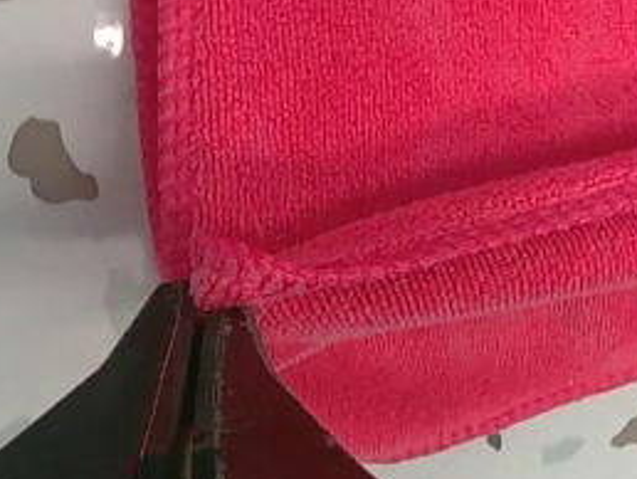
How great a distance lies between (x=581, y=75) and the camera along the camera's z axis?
0.613 ft

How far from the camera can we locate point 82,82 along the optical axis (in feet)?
0.541

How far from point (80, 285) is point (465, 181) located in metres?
0.077

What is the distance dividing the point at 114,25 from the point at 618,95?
0.098 meters

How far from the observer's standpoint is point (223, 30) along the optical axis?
0.163m

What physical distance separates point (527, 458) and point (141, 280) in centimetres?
11.3

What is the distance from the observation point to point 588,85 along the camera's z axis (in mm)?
188

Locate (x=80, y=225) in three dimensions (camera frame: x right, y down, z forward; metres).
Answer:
(-0.044, -0.003, 0.177)

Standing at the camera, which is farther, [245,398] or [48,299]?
[48,299]

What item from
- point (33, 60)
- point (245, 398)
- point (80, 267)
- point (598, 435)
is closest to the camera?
point (245, 398)

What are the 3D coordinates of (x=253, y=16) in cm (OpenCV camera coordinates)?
(-1.1, -3.9, 16.3)

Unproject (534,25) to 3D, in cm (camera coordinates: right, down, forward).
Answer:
(4.0, -4.0, 18.0)

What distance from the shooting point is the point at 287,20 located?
16.6 cm

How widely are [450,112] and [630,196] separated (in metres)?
0.037

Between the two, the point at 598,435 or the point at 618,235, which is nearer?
the point at 618,235

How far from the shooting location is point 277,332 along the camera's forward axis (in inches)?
6.57

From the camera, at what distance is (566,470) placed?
0.828 feet

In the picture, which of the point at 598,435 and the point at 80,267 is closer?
the point at 80,267

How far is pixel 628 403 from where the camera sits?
24.9 centimetres

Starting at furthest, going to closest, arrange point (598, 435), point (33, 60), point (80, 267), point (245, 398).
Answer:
point (598, 435)
point (80, 267)
point (33, 60)
point (245, 398)

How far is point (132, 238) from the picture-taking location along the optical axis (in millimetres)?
182

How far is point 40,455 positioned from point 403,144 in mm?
111
